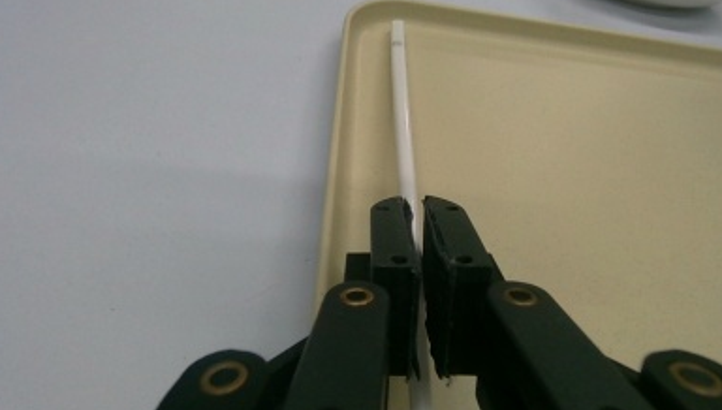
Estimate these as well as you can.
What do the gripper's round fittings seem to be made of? Brass-coloured metal
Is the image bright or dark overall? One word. Bright
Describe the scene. A black two-fingered gripper reaches over a beige tray, with a thin white stick lying between its fingers. The tray rests on a plain, pale grey-white surface. Part of a whitish, rounded object shows at the top right edge.
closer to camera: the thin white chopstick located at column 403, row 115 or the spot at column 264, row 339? Closer: the spot at column 264, row 339
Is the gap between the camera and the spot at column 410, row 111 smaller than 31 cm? Yes.
